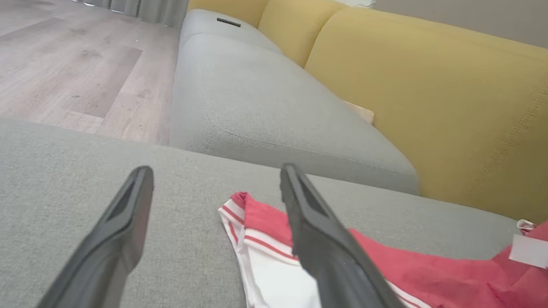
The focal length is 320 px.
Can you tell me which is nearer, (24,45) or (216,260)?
(216,260)

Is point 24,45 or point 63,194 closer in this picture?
point 63,194

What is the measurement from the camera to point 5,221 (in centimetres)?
21.7

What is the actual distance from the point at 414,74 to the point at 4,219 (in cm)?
103.4

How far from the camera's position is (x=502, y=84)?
0.774 meters

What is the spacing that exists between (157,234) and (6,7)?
9.025 feet

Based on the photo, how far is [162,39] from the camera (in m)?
2.729

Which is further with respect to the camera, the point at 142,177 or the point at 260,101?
the point at 260,101

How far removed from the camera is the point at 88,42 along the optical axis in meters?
1.916

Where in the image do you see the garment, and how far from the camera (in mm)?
(452, 304), 304 mm

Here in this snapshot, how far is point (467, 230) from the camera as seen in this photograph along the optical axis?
0.522m

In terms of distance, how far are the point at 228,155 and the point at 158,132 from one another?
27.03 inches

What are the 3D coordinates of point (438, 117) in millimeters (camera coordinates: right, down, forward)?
(412, -95, 897)

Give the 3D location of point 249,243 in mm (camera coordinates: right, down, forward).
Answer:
(-20, 72, 262)

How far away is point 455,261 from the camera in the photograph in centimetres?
37.9

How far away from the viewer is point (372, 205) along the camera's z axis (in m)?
0.482

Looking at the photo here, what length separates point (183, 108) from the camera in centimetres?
83.3

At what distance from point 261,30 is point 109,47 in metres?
1.234
